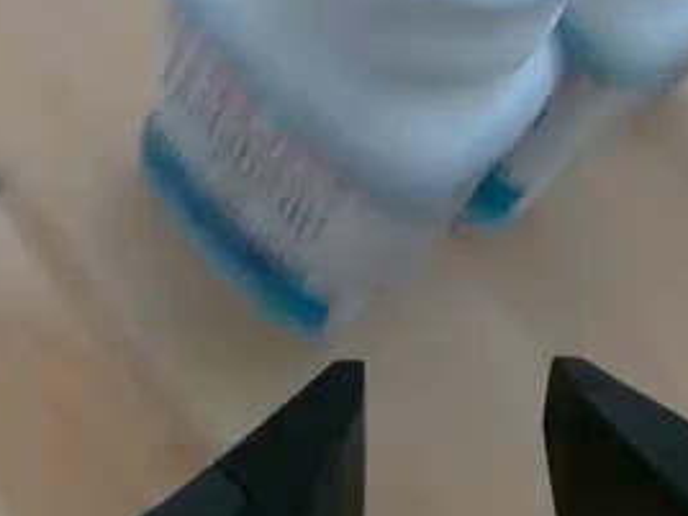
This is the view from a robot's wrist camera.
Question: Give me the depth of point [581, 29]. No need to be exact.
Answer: Roughly 5 in.

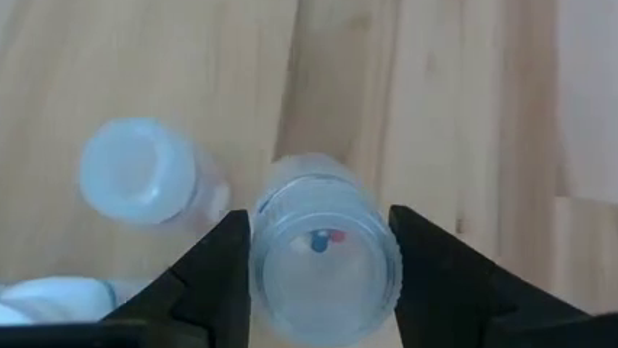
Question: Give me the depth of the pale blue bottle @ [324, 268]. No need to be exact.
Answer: Roughly 4 in.

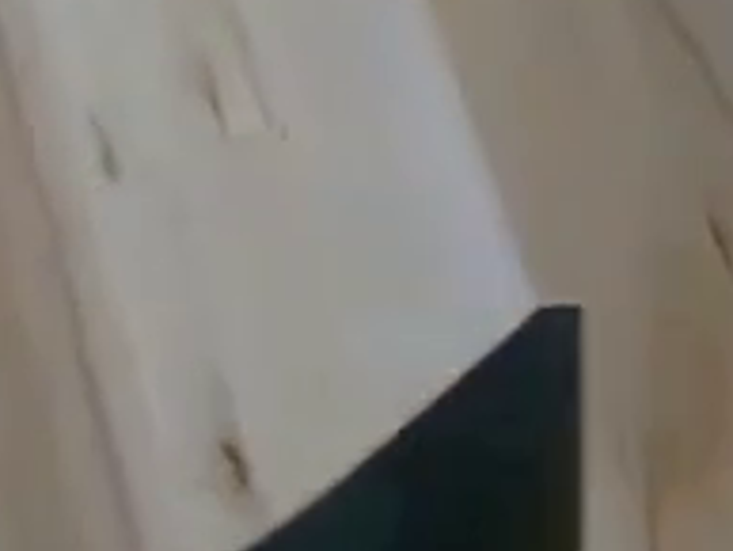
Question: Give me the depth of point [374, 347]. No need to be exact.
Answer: Roughly 11 in.

